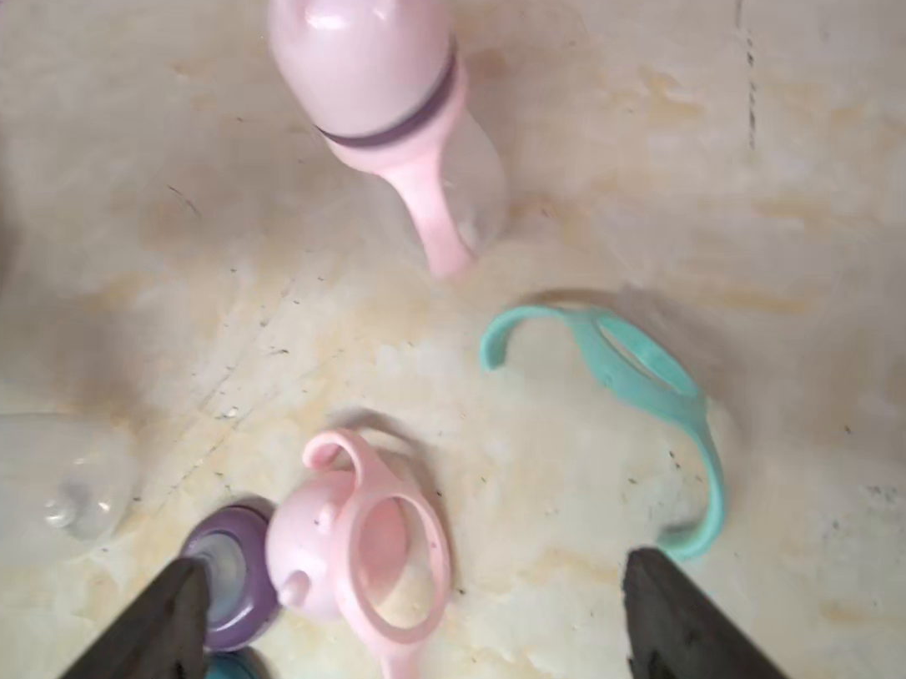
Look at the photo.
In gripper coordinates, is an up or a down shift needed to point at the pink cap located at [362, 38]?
In the gripper's own frame, pointing straight at the pink cap located at [362, 38] requires the gripper to move up.
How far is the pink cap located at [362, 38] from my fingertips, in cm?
The fingertips are 16.6 cm from the pink cap located at [362, 38].
